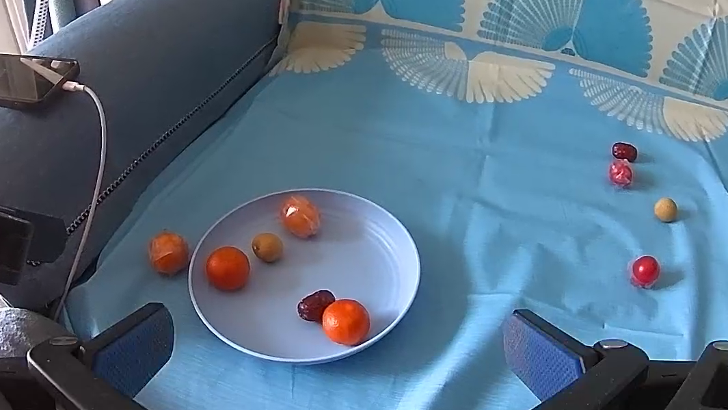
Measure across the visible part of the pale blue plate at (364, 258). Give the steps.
Physical size: about 19.5 cm
Opposite edges: (189, 276), (419, 276)
Size in the image = 419 - 189 = 230 px
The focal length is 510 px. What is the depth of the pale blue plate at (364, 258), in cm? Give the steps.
Distance from the camera = focal length * physical size / size in the image = 510 * 19.5 / 230 = 43.2 cm
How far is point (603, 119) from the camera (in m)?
0.62
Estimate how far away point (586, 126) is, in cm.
61.3
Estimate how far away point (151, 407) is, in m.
0.36
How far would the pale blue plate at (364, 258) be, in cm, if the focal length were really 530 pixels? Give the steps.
Distance from the camera = focal length * physical size / size in the image = 530 * 19.5 / 230 = 44.9 cm
